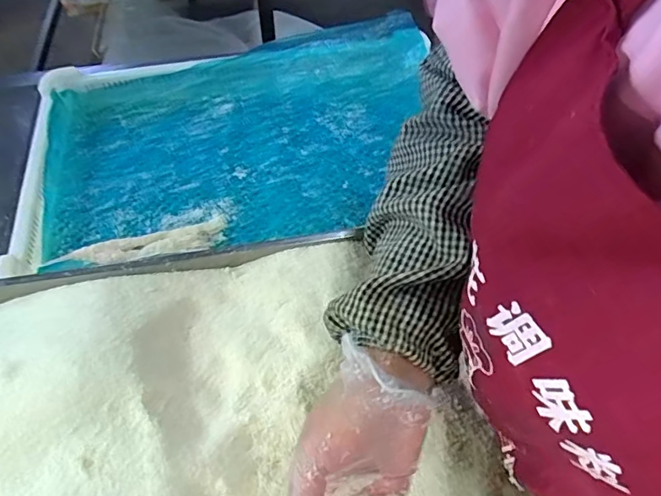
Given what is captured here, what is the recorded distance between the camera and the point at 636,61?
191mm

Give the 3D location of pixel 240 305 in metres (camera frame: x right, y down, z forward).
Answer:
(-0.090, 0.058, 0.488)

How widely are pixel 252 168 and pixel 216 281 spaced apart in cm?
22.0

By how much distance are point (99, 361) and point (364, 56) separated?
0.610m

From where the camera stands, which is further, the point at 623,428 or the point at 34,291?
the point at 34,291

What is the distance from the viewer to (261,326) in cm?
46.3

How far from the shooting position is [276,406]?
0.413 meters

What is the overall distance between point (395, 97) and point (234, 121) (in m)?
0.254

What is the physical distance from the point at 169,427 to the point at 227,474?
2.41 inches

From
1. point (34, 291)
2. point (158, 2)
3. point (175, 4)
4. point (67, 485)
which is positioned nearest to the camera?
point (67, 485)

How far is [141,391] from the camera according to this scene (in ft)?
1.342

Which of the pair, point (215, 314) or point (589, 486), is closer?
point (589, 486)

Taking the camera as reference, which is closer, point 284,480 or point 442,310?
point 442,310

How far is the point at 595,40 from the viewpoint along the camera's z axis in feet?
0.696

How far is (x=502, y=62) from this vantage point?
27.4cm

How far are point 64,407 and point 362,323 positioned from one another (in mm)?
270

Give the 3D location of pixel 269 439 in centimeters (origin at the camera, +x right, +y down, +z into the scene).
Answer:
(-5.1, 16.1, 40.6)

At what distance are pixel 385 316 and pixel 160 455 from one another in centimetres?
21.5

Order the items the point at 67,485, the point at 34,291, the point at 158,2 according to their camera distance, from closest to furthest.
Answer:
the point at 67,485, the point at 34,291, the point at 158,2

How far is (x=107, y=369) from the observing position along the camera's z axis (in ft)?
1.369

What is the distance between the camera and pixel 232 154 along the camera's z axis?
2.267 ft

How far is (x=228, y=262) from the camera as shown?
51.5 centimetres

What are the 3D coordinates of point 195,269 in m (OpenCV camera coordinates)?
(-0.143, 0.023, 0.510)
